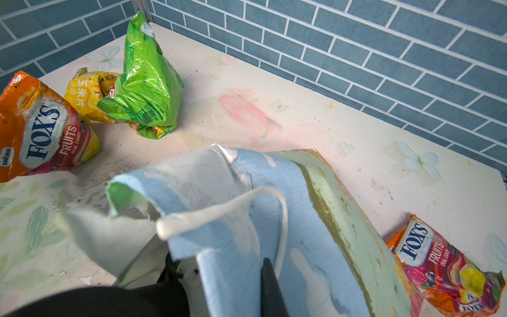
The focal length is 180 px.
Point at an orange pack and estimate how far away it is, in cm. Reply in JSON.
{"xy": [462, 289], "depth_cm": 25.2}
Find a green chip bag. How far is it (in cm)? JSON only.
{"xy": [143, 100], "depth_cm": 30.8}
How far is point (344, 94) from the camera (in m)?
0.522
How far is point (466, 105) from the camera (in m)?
0.419
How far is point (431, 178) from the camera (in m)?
0.425
